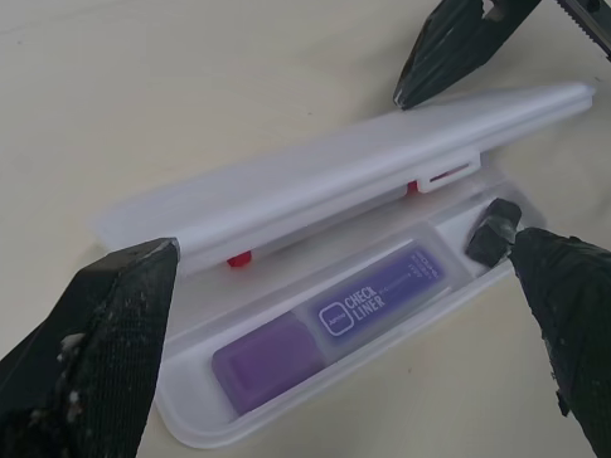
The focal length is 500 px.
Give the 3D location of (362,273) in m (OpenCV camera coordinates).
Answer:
(0.024, 0.019, 0.214)

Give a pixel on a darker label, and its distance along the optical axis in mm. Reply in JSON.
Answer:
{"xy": [333, 325], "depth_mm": 199}

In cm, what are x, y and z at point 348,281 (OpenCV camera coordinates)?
(1.8, 2.2, 21.1)

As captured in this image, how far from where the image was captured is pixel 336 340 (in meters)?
0.196

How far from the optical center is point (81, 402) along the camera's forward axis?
0.061 meters

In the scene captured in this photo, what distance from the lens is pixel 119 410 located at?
7.1 cm

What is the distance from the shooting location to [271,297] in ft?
0.660

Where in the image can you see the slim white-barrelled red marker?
[238,259]

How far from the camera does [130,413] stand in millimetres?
75

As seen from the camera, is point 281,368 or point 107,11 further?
point 107,11

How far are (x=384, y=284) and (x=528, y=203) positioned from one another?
0.325ft

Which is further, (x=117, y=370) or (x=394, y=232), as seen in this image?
(x=394, y=232)

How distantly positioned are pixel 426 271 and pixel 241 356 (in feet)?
0.293

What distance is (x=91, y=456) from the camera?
0.207ft

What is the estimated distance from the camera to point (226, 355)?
0.186 metres

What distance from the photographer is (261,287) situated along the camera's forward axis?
0.203 metres

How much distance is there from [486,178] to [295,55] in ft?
0.418

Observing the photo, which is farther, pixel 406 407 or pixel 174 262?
pixel 406 407
